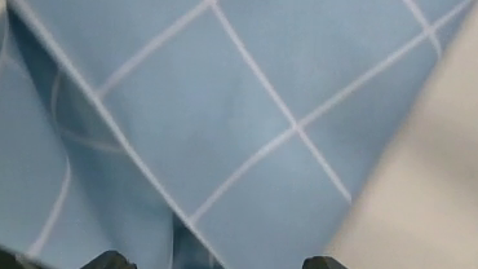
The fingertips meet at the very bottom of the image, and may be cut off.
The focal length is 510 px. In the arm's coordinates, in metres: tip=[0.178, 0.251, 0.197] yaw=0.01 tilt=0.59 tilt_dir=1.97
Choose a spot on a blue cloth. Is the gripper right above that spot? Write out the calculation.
Blue cloth: at (206, 65)
Where the gripper would land: (282, 151)
Error right in the picture ≈ -0.041 m
Error up in the picture ≈ 0.045 m
Picture right, in the arm's axes = (cos(yaw), sin(yaw)) = (cos(0.01), sin(0.01)) = (1.000, 0.010)
Picture up, in the arm's axes = (-sin(yaw), cos(yaw)) = (-0.010, 1.000)
Move = error right * picture right + error up * picture up = -0.041 * (1.000, 0.010) + 0.045 * (-0.010, 1.000) = (-0.041, 0.045) m
New position = tip + move = (0.178, 0.251) + (-0.041, 0.045) = (0.137, 0.296) m
Length of the move = sqrt((-0.041)^2 + 0.045^2) = 0.061 m
Lined up (within 0.02 m)? 0.061 >= 0.02, so no
